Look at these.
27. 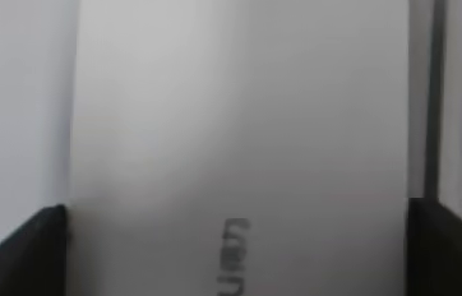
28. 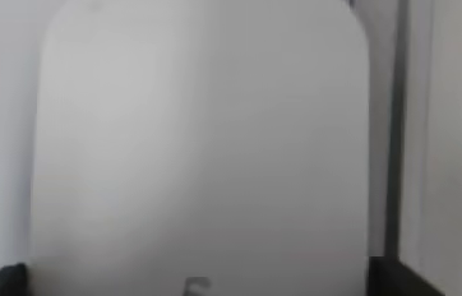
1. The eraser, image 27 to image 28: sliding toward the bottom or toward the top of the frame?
toward the bottom
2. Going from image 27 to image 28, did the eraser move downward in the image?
yes
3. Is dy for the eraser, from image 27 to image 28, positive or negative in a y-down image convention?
positive
